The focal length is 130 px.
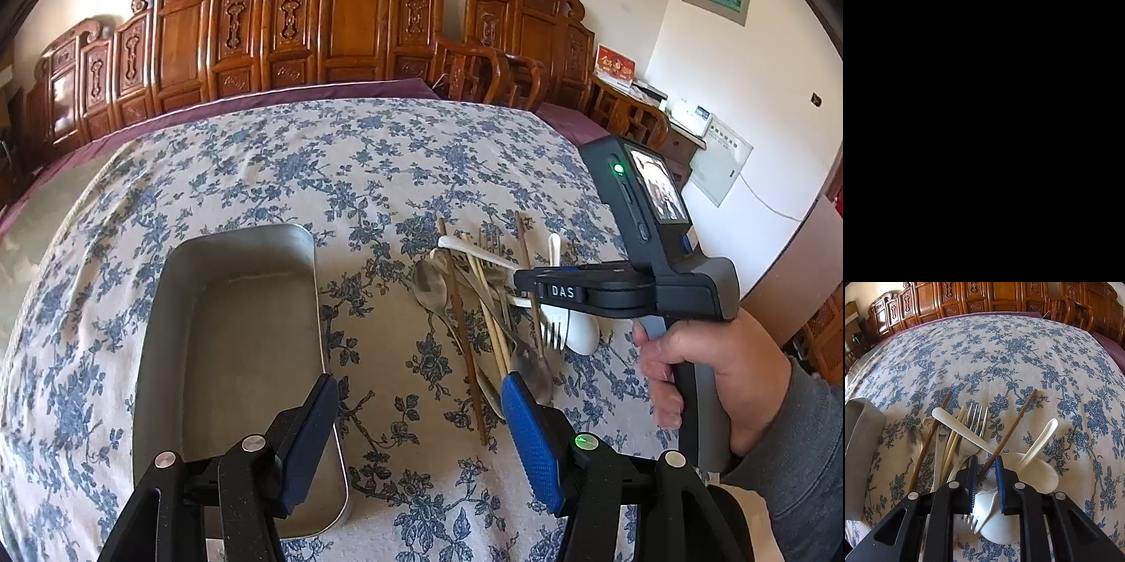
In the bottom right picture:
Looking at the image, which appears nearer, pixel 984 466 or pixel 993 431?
pixel 984 466

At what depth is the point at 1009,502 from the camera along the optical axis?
0.214 ft

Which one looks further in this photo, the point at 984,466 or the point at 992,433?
the point at 992,433

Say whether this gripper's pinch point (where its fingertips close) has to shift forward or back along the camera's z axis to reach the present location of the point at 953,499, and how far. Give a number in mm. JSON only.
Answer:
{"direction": "back", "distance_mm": 63}

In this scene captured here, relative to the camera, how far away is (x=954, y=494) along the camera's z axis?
68 mm

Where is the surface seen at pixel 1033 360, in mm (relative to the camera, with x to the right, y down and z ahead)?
(88, -115, 215)

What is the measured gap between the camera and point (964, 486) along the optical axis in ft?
0.252

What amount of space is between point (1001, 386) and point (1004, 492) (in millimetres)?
150

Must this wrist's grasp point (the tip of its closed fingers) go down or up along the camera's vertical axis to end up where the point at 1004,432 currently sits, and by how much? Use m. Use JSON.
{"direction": "up", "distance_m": 0.029}

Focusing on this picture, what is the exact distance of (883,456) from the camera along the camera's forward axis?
150 mm

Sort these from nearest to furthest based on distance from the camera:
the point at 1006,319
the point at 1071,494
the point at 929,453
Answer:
1. the point at 1071,494
2. the point at 929,453
3. the point at 1006,319

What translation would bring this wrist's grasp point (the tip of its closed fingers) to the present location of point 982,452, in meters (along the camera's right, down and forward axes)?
(-0.006, -0.009, 0.014)

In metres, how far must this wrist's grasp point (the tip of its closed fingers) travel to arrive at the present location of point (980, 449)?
0.022

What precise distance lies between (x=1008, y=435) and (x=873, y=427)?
201mm

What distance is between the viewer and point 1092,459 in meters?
0.118

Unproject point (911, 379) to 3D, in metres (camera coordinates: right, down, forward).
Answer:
(-0.149, -0.088, 0.229)

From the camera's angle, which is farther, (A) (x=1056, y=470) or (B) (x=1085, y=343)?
(B) (x=1085, y=343)

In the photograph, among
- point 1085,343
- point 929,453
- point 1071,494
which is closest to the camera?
point 1071,494

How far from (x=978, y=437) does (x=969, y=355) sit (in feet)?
0.601

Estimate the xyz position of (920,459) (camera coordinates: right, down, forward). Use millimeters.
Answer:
(-77, 44, 141)

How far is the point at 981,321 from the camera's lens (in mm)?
359

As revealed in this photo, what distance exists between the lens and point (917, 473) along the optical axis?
0.134 m

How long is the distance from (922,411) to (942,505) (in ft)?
0.509

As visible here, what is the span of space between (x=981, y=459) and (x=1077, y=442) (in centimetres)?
11.8

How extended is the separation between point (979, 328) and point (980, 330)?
18 mm

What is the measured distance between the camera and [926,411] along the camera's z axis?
0.179m

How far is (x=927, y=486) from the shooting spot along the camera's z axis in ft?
0.415
